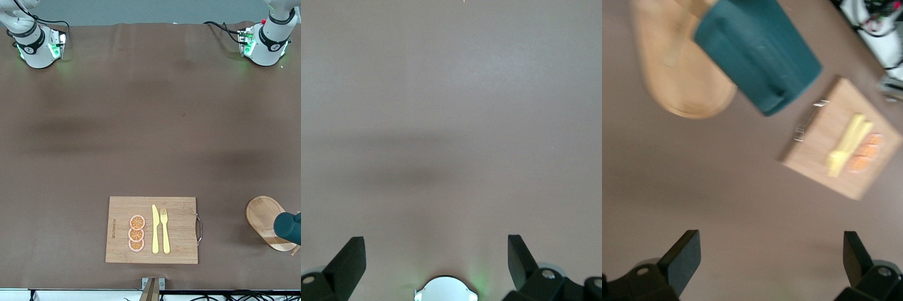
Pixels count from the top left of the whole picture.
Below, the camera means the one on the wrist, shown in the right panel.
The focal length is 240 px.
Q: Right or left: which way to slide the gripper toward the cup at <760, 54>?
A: left
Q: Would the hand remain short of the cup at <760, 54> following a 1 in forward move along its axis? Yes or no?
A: yes
